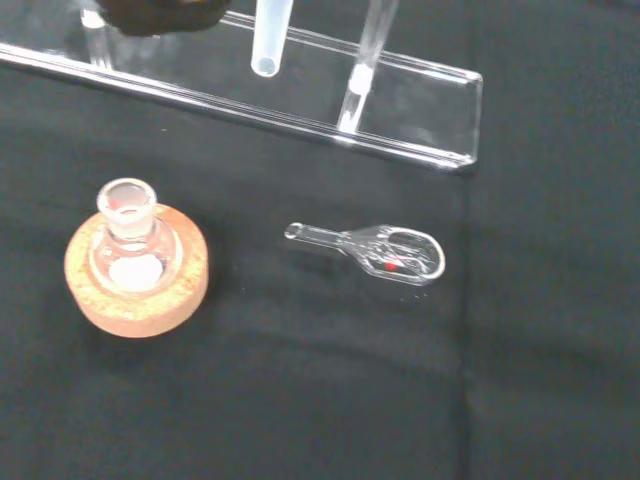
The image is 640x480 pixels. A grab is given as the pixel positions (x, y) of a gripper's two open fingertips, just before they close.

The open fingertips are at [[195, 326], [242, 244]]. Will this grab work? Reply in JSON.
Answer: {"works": false, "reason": "slips"}

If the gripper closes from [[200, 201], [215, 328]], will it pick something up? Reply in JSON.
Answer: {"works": false, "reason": "slips"}

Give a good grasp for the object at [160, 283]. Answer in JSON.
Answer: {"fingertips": [[64, 217], [194, 207]]}

